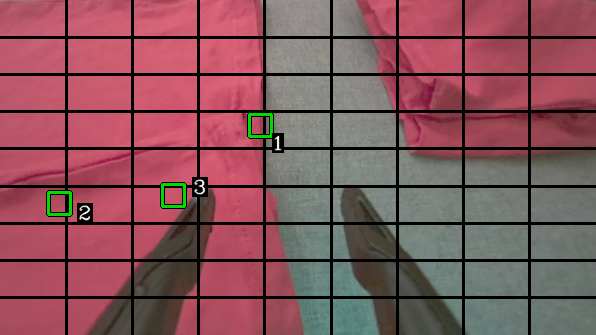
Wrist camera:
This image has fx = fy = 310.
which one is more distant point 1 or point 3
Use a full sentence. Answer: Comparing how far point 1 and point 3 are from the camera, the farther is point 1.
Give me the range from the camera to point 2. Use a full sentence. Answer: Point 2 has a depth from the camera of 12.8 centimetres.
